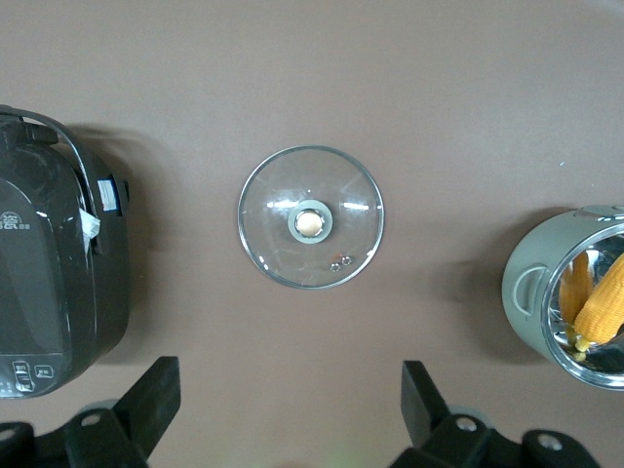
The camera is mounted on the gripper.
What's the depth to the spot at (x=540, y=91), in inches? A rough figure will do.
approximately 23 inches
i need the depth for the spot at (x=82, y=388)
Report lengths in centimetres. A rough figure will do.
approximately 69 centimetres
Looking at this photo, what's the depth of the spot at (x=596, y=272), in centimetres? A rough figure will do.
approximately 60 centimetres
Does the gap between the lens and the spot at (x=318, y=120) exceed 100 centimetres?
no
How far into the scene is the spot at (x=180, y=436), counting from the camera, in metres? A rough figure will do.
approximately 0.70 metres
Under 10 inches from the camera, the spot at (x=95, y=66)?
no
